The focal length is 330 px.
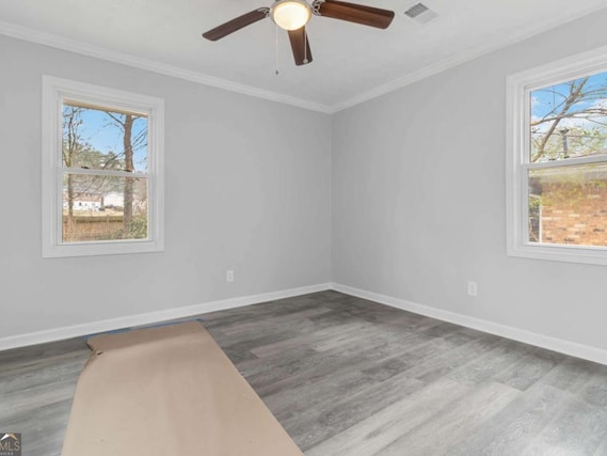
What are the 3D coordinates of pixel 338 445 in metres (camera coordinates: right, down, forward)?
(0.17, 1.04, 1.59)

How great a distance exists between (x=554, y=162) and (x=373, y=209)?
187cm

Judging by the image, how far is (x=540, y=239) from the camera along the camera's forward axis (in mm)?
2857

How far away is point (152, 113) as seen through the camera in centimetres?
336

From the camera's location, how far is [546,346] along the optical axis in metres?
2.74

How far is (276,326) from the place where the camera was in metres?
3.26

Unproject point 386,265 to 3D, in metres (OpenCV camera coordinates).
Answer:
(1.00, 0.45, 4.05)

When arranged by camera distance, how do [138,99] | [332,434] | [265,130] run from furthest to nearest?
[265,130]
[138,99]
[332,434]

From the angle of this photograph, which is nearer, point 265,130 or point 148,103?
point 148,103

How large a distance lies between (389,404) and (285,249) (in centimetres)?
265

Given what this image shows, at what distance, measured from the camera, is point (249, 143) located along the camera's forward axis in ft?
13.2

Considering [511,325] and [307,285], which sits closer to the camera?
[511,325]

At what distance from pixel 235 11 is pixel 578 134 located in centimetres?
283

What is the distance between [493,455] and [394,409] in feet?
1.64

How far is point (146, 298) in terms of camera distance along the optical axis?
10.9ft

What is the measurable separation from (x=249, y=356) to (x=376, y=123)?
306 cm

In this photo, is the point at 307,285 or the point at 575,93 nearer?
the point at 575,93

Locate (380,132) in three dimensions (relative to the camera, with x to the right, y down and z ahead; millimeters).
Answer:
(930, -1155, 4079)

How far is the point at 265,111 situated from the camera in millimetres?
4144

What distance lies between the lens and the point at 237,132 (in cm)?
391

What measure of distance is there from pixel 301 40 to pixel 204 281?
262cm

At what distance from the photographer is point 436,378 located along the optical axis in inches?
89.0

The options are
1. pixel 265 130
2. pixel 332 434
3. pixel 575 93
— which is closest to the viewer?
pixel 332 434
